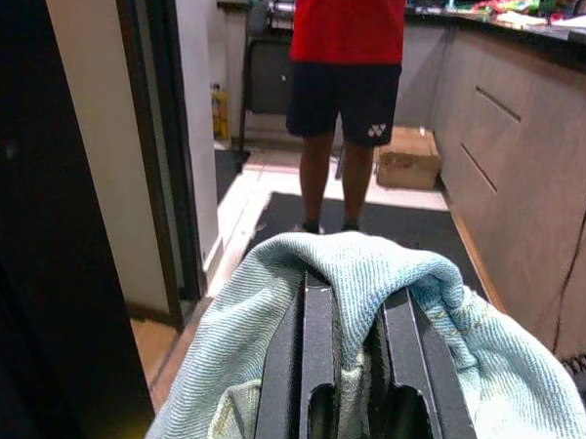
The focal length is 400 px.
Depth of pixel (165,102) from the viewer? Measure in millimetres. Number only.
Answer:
915
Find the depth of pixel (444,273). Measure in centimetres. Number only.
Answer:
9.3
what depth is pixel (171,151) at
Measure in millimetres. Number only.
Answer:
970
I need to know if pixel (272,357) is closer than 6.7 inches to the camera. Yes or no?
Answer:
Yes.
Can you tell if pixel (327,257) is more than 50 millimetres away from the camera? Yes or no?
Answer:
Yes.
